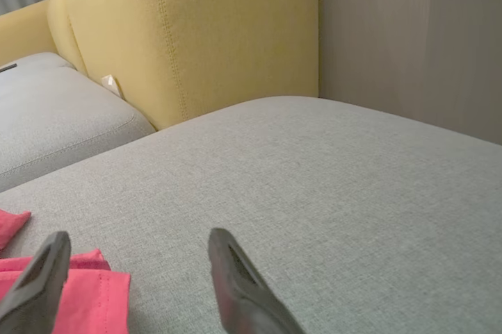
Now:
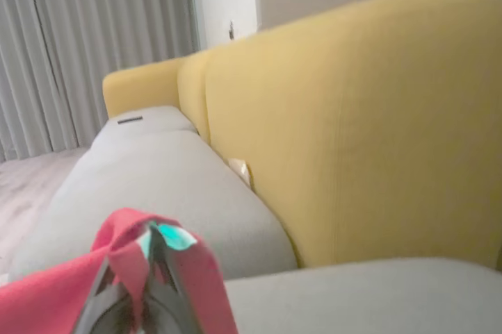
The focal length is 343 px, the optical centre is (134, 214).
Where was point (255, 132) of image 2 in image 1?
[110, 38]
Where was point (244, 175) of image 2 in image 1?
[113, 87]
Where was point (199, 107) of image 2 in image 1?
[70, 40]
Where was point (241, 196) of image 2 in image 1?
[108, 101]
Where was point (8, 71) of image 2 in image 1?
out of view
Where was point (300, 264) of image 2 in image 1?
hidden
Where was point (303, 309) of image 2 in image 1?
[143, 148]
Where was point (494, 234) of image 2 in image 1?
[309, 80]
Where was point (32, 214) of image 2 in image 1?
out of view
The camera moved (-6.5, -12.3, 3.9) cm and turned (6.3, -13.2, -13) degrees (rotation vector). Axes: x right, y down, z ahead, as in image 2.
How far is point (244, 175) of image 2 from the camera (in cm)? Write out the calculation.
Match in image 1: (113, 87)
Lens distortion: small
Corrected for the turn = (113, 87) rotated by (-6.3, 13.2, 13) degrees = (216, 133)
Shift in y = 133 − 175 = -42 px
Pixels from centre = 133 − 214 = -81 px
Depth = (focal length × move down − pixels from centre × move ahead) / shift = (343 × (-12.3) − (-81) × 3.9) / (-42) = (-4218.9 − (-315.9)) / (-42) = -3903 / (-42) = 92.9 cm
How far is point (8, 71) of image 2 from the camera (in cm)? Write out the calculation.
Match in image 1: out of view, so can't triangulate
Estimated depth ≈ 354.1 cm
